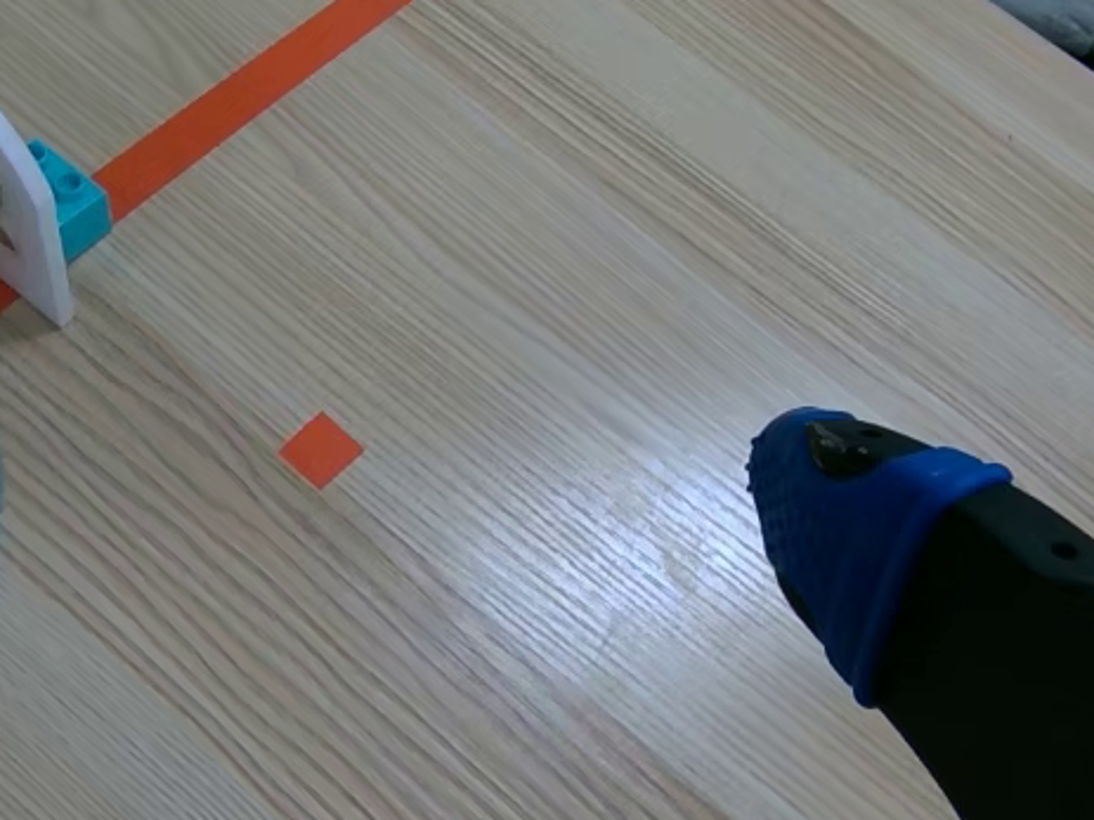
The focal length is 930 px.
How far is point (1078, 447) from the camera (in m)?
0.364
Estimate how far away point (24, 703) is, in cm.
26.0
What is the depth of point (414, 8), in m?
0.388
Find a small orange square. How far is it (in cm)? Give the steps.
Pixel: (317, 450)
Endpoints: (298, 473), (342, 430)
Size in the image = sqrt((342 - 298)^2 + (473 - 430)^2) = 62 px
Real size: about 2.0 cm
Distance from the camera = focal length * real size / size in the image = 930 * 2.0 / 62 = 30.0 cm
